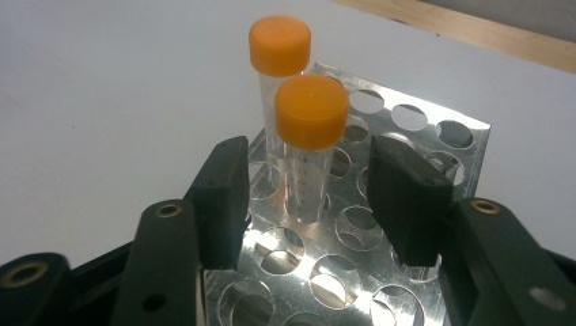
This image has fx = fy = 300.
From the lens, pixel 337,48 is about 304 millimetres away.
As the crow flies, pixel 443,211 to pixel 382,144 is 28 millimetres.
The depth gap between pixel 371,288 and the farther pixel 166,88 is 159 millimetres.
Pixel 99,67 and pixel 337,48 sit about 234 millimetres from each other.
